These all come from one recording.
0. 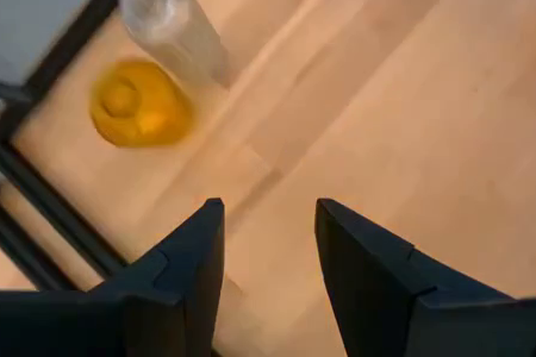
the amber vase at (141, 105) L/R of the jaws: left
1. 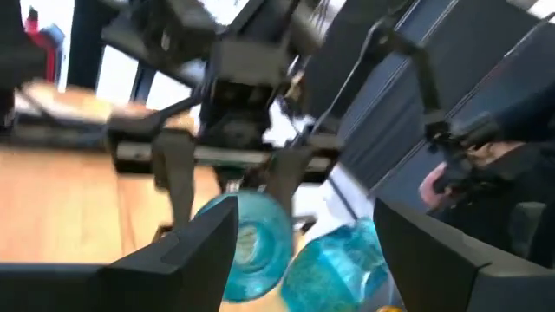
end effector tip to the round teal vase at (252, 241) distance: 60 mm
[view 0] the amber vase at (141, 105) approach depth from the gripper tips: 184 mm
